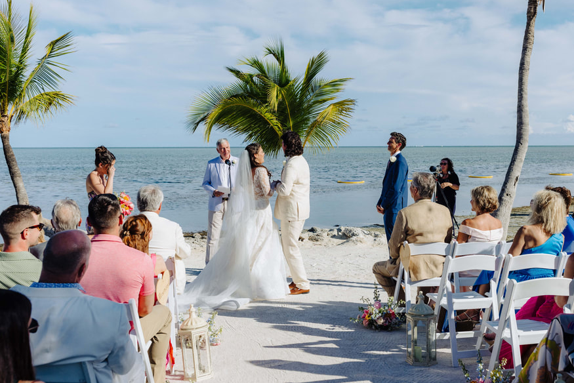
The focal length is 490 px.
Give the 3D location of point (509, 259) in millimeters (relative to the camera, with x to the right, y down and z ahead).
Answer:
(1820, 555, 3938)

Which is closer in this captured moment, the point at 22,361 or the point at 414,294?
the point at 22,361

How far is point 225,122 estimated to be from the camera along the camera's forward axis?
9019mm

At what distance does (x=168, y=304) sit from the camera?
498 centimetres

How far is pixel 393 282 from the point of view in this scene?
578cm

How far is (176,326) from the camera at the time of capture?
5429 millimetres

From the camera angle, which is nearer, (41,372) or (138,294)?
(41,372)

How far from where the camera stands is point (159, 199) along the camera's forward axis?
16.1ft

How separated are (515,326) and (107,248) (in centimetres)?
294

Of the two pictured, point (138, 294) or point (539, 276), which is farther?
point (539, 276)

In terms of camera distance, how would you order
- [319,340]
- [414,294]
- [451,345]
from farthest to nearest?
[414,294], [319,340], [451,345]

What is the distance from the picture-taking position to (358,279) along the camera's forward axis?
794cm

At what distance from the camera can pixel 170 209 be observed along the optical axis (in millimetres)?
22801

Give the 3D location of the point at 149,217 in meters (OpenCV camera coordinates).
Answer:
(-1.35, 0.25, 4.90)

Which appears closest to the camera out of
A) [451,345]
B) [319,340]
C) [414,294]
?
[451,345]

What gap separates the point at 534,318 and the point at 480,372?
31.0 inches

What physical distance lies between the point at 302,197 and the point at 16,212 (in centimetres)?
392

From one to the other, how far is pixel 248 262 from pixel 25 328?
499 centimetres

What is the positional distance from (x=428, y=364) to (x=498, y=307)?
0.80 m

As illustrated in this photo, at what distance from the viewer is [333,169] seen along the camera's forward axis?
181ft

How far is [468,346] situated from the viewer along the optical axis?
4783mm

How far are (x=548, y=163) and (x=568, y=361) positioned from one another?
70.5 m

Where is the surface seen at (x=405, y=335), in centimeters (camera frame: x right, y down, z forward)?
(124, 150, 511)
